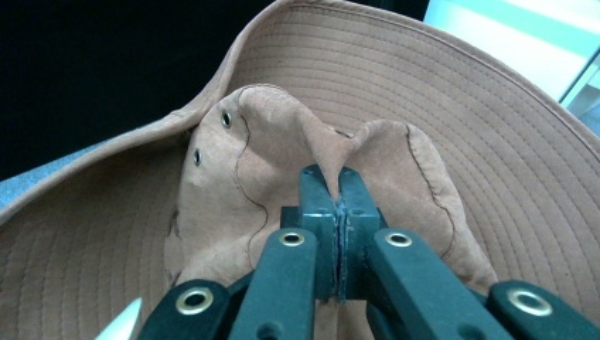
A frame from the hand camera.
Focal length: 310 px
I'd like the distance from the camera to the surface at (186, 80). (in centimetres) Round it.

128 cm from the camera.

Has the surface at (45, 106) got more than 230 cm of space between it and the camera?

nope

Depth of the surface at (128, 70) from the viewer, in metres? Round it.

Approximately 1.11 m.

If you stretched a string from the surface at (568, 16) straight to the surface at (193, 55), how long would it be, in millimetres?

1346 mm or so.

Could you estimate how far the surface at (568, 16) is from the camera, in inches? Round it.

41 in.

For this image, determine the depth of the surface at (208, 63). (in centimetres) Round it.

It's 128 cm away.

